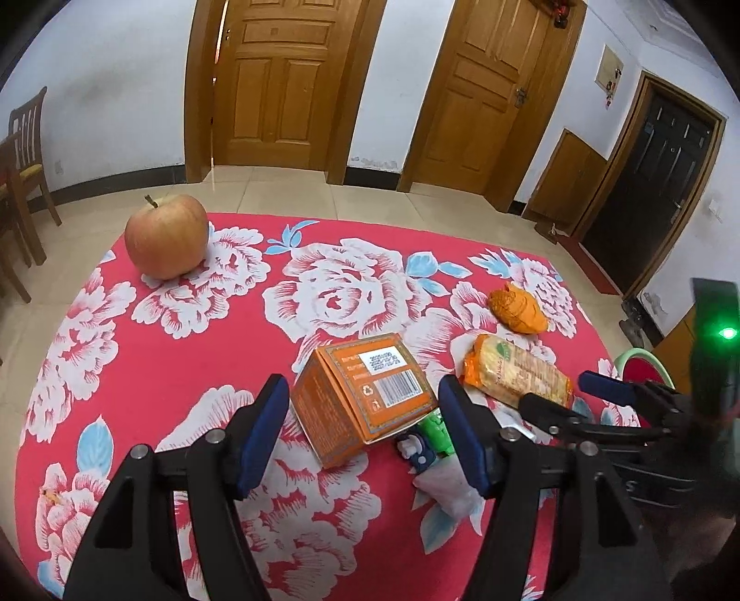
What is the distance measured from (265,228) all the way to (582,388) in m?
0.327

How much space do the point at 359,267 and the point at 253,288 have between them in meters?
0.092

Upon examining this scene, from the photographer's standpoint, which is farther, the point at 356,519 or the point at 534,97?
the point at 534,97

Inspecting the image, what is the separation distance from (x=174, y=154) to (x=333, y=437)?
183.1 centimetres

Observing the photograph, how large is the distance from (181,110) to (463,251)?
1.673 m

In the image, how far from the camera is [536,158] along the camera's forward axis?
1.674 m

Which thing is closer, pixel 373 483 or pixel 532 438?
pixel 373 483

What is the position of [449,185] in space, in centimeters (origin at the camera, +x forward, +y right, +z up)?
(202.6, 65.6, 94.7)

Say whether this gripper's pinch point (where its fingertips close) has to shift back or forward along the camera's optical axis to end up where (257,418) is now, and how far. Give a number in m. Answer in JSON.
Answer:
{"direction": "back", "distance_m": 0.047}

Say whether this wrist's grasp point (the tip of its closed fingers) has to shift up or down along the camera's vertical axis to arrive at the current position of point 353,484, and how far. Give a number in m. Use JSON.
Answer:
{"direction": "down", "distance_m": 0.058}

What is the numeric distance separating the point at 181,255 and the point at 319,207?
1318 mm

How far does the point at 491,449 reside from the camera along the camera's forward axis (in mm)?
69

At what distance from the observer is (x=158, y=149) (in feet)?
3.756

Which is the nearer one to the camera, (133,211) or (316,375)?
(316,375)

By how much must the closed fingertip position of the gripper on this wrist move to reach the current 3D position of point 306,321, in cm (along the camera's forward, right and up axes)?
(6.2, -4.1, 2.4)

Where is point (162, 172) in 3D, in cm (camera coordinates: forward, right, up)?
(125.6, -123.7, 80.8)

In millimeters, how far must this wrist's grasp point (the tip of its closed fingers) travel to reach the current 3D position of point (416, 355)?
71

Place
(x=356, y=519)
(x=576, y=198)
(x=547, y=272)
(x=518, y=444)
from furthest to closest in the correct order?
(x=576, y=198), (x=547, y=272), (x=356, y=519), (x=518, y=444)

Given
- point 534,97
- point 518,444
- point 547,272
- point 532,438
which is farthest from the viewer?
point 534,97

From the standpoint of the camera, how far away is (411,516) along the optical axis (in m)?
0.117

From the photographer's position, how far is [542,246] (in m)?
1.779

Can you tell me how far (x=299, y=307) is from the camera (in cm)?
20.0

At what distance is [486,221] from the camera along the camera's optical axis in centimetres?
178.7

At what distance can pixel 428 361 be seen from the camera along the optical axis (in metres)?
0.191

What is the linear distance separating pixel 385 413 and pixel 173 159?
6.070 feet

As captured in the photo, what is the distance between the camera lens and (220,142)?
145.6cm

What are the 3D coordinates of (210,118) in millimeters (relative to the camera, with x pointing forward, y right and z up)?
(1285, -968, 1164)
